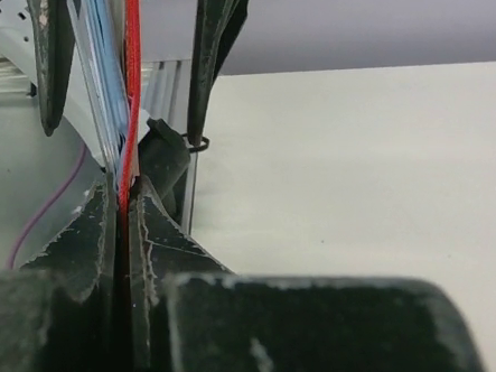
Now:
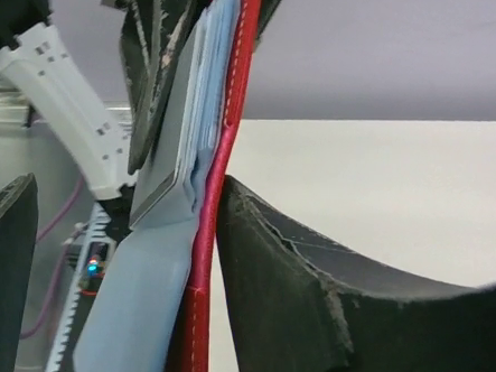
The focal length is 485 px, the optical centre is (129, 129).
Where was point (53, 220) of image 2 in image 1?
[60, 188]
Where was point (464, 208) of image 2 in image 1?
[494, 155]
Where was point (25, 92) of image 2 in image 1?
[11, 60]
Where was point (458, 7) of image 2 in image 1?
out of view
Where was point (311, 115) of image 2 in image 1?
[327, 66]
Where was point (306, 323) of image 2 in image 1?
on the gripper
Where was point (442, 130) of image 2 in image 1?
[469, 73]
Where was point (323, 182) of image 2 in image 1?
[340, 134]
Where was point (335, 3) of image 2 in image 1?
out of view
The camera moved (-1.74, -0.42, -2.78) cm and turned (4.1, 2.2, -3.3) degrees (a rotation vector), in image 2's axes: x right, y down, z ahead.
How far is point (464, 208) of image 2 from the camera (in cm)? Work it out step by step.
Same point in image 1: (494, 155)
Lens distortion: small
With the camera's turn undone = (494, 155) rotated by (-4.1, -2.2, 3.3) degrees = (465, 209)
Disparity in x = 465 − 464 = 1 px, too small to triangulate
Depth by eye ≈ 61.0 cm
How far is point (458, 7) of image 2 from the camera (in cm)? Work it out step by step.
Same point in image 1: out of view, so can't triangulate
Depth by eye ≈ 65.2 cm
